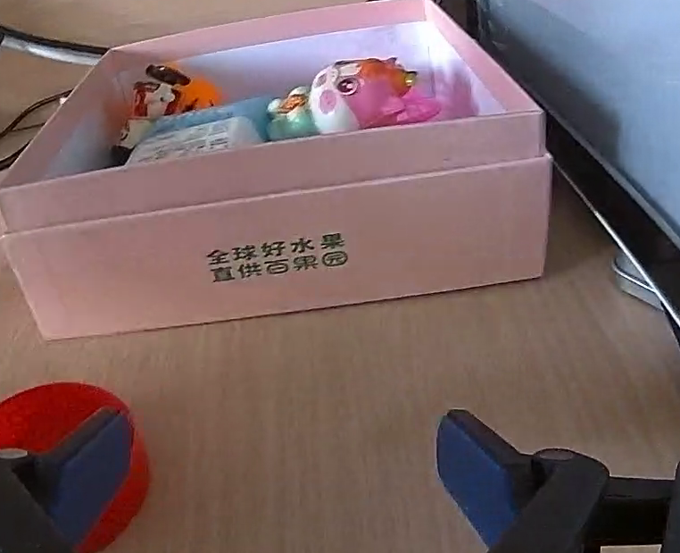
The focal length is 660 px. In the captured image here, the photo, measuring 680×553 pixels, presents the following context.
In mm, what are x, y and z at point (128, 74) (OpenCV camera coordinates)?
(-125, -121, 372)

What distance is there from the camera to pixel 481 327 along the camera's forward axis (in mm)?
229

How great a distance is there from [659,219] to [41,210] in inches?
8.25

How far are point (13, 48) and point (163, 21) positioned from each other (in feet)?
0.369

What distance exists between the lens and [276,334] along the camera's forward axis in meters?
0.236

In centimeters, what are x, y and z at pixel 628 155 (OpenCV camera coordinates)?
(10.7, -4.4, 22.7)

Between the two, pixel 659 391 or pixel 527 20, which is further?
pixel 527 20

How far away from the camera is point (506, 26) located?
342 mm

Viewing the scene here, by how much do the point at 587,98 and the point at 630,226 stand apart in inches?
2.61

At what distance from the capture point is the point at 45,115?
46.7cm

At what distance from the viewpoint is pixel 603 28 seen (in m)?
0.227

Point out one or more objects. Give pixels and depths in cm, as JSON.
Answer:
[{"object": "open pink box", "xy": [273, 238], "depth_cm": 22.5}]

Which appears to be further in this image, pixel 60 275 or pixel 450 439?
pixel 60 275

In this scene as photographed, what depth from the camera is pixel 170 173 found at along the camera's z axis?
8.21 inches

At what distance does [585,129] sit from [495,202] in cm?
7.3

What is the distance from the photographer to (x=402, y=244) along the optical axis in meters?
0.231

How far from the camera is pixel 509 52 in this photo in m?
0.346

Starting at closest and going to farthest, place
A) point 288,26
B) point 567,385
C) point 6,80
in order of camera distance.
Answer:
1. point 567,385
2. point 288,26
3. point 6,80
